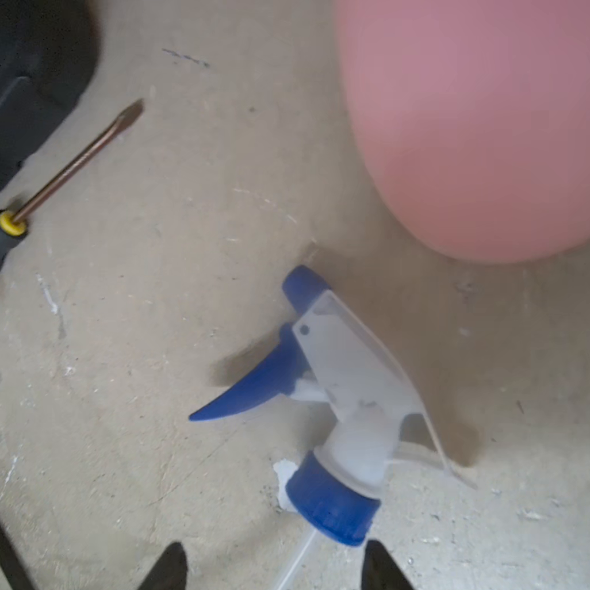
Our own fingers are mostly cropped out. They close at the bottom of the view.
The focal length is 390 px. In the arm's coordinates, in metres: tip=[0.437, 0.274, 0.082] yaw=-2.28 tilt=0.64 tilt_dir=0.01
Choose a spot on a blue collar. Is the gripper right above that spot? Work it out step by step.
Blue collar: pixel (331, 508)
Where the gripper would land: (318, 513)
Error right in the image: about 0.004 m
Error up in the image: about 0.002 m
Image right, in the arm's axes = (cos(yaw), sin(yaw)) = (cos(-2.28), sin(-2.28)) = (-0.651, -0.759)
Image up, in the arm's axes = (-sin(yaw), cos(yaw)) = (0.759, -0.651)
Move = error right * image right + error up * image up = 0.004 * (-0.651, -0.759) + 0.002 * (0.759, -0.651) = (-0.001, -0.004) m
New position = tip + move = (0.437, 0.274) + (-0.001, -0.004) = (0.436, 0.270) m
Distance to move = sqrt((-0.001)^2 + (-0.004)^2) = 0.004 m
Lined up (within 0.02 m)? 0.004 < 0.02, so yes
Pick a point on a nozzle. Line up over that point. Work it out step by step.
Nozzle: pixel (343, 388)
Where the gripper would land: (318, 513)
Error right in the image: about 0.004 m
Error up in the image: about 0.037 m
Image right, in the arm's axes = (cos(yaw), sin(yaw)) = (cos(-2.28), sin(-2.28)) = (-0.651, -0.759)
Image up, in the arm's axes = (-sin(yaw), cos(yaw)) = (0.759, -0.651)
Move = error right * image right + error up * image up = 0.004 * (-0.651, -0.759) + 0.037 * (0.759, -0.651) = (0.025, -0.027) m
New position = tip + move = (0.437, 0.274) + (0.025, -0.027) = (0.462, 0.247) m
Distance to move = sqrt(0.025^2 + (-0.027)^2) = 0.037 m
Lined up before moving (within 0.02 m)? 0.037 >= 0.02, so no
